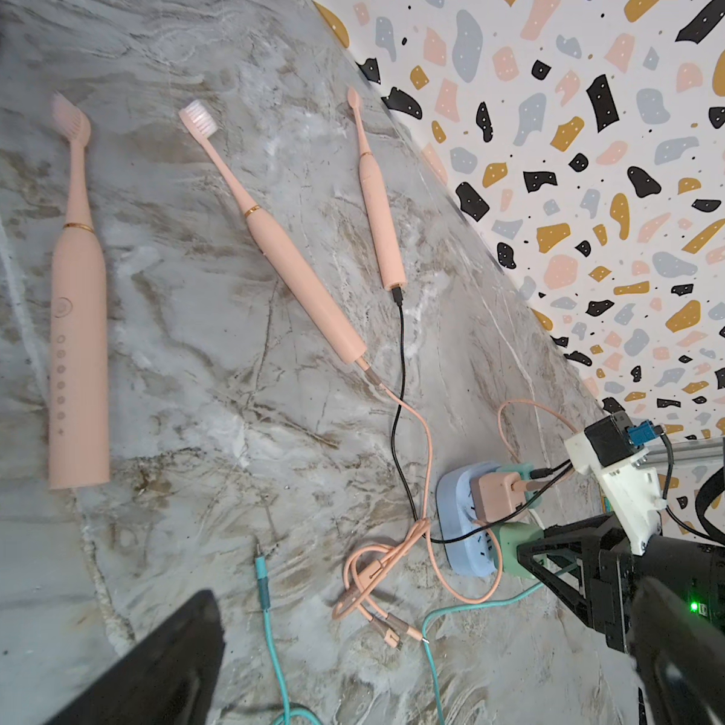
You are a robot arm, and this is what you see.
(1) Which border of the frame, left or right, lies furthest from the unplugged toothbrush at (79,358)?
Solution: Right
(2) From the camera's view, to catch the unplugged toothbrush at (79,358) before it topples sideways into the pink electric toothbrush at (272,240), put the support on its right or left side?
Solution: Right
